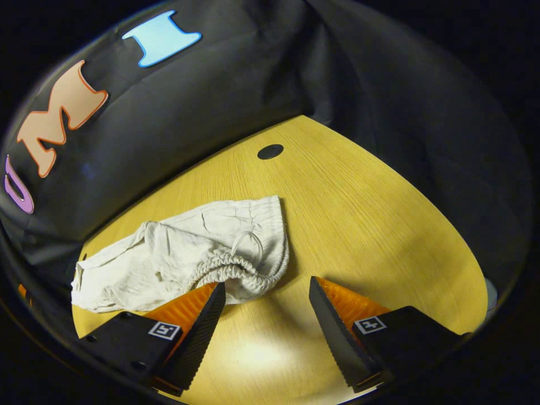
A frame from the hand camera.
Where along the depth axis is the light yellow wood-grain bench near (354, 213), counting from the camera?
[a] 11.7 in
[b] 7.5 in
b
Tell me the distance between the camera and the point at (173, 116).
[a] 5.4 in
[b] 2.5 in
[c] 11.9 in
c
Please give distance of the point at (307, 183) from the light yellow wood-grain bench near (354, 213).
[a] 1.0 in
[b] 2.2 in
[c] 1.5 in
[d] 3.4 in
d
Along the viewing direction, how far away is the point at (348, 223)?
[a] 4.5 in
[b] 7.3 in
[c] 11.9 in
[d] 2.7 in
b
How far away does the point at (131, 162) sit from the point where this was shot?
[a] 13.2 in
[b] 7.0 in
a
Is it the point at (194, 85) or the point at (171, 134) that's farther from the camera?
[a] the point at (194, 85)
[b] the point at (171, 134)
b
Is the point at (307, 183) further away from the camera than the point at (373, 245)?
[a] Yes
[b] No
a
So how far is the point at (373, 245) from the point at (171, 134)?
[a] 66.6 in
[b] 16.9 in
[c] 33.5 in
b
